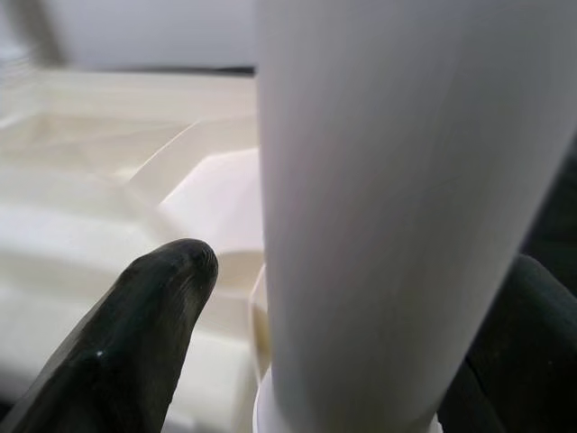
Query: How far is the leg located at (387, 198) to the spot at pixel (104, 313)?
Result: 5.1 cm
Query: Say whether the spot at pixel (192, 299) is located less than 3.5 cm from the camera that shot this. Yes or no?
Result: no
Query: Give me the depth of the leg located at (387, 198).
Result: 5.2 cm
